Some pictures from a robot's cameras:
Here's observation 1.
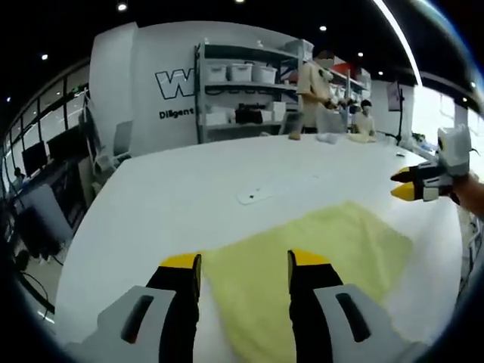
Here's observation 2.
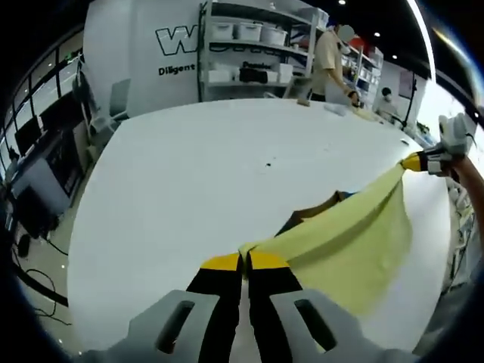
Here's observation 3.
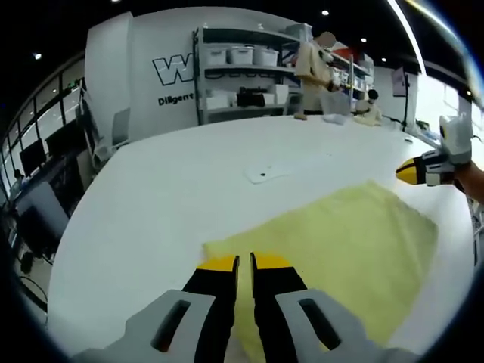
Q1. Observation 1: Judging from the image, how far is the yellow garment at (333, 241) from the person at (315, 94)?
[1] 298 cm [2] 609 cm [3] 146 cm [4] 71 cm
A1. [3]

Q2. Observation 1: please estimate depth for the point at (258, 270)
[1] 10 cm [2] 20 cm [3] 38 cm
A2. [2]

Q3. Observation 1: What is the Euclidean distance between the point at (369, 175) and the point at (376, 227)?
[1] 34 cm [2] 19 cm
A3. [1]

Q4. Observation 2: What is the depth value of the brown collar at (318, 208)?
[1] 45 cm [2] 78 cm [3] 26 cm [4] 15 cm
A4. [3]

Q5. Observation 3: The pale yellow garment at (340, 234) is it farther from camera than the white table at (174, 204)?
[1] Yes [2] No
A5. [2]

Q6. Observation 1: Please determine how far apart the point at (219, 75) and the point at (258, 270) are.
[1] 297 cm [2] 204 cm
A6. [2]

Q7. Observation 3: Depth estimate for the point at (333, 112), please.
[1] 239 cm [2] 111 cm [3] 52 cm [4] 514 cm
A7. [2]

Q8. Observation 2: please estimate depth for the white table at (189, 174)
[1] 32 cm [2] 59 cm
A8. [1]

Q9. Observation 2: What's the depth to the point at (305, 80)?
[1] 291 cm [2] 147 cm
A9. [2]

